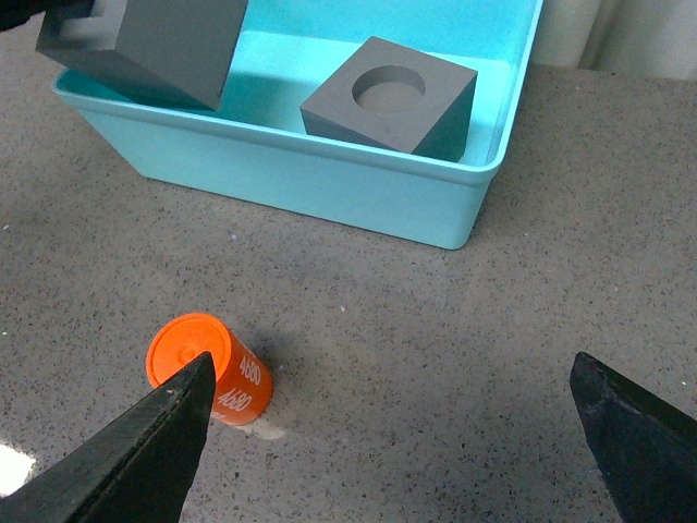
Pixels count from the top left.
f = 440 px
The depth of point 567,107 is 381 mm.
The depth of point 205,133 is 285 mm.
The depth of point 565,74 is 401 mm.
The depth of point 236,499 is 253 mm.
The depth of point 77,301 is 333 mm.
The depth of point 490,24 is 389 mm.
